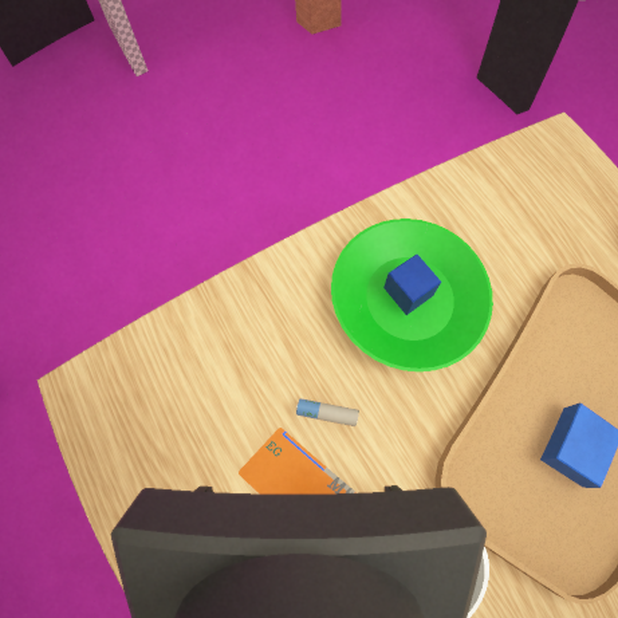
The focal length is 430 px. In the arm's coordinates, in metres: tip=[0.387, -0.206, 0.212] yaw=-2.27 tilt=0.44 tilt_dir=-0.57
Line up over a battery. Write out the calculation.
Battery: at (327, 412)
Where the gripper would land: (311, 479)
Error right in the image ~ 0.014 m
Error up in the image ~ 0.053 m
Image right, in the arm's axes = (cos(yaw), sin(yaw)) = (cos(-2.27), sin(-2.27)) = (-0.644, -0.765)
Image up, in the arm's axes = (-sin(yaw), cos(yaw)) = (0.765, -0.644)
Move = error right * image right + error up * image up = 0.014 * (-0.644, -0.765) + 0.053 * (0.765, -0.644) = (0.032, -0.045) m
New position = tip + move = (0.387, -0.206) + (0.032, -0.045) = (0.419, -0.251) m
Distance to move = sqrt(0.032**2 + (-0.045)**2) = 0.055 m
Lined up before moving (within 0.02 m)? 0.055 >= 0.02, so no
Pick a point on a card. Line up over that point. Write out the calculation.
Card: at (290, 469)
Where the gripper would land: (311, 479)
Error right in the image ~ -0.018 m
Error up in the image ~ 0.007 m
Image right, in the arm's axes = (cos(yaw), sin(yaw)) = (cos(-2.27), sin(-2.27)) = (-0.644, -0.765)
Image up, in the arm's axes = (-sin(yaw), cos(yaw)) = (0.765, -0.644)
Move = error right * image right + error up * image up = -0.018 * (-0.644, -0.765) + 0.007 * (0.765, -0.644) = (0.017, 0.009) m
New position = tip + move = (0.387, -0.206) + (0.017, 0.009) = (0.404, -0.197) m
Distance to move = sqrt(0.017**2 + 0.009**2) = 0.019 m
Lined up before moving (within 0.02 m)? 0.019 < 0.02, so yes
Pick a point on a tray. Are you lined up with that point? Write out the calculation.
Tray: at (524, 412)
Where the gripper would land: (311, 479)
Error right in the image ~ 0.191 m
Error up in the image ~ 0.047 m
Image right, in the arm's axes = (cos(yaw), sin(yaw)) = (cos(-2.27), sin(-2.27)) = (-0.644, -0.765)
Image up, in the arm's axes = (-sin(yaw), cos(yaw)) = (0.765, -0.644)
Move = error right * image right + error up * image up = 0.191 * (-0.644, -0.765) + 0.047 * (0.765, -0.644) = (-0.087, -0.176) m
New position = tip + move = (0.387, -0.206) + (-0.087, -0.176) = (0.300, -0.382) m
Distance to move = sqrt((-0.087)**2 + (-0.176)**2) = 0.196 m
Lined up (within 0.02 m)? 0.196 >= 0.02, so no
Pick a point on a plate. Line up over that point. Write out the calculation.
Plate: at (430, 322)
Where the gripper would land: (311, 479)
Error right in the image ~ 0.108 m
Error up in the image ~ 0.133 m
Image right, in the arm's axes = (cos(yaw), sin(yaw)) = (cos(-2.27), sin(-2.27)) = (-0.644, -0.765)
Image up, in the arm's axes = (-sin(yaw), cos(yaw)) = (0.765, -0.644)
Move = error right * image right + error up * image up = 0.108 * (-0.644, -0.765) + 0.133 * (0.765, -0.644) = (0.032, -0.168) m
New position = tip + move = (0.387, -0.206) + (0.032, -0.168) = (0.419, -0.374) m
Distance to move = sqrt(0.032**2 + (-0.168)**2) = 0.171 m
Lined up before moving (within 0.02 m)? 0.171 >= 0.02, so no
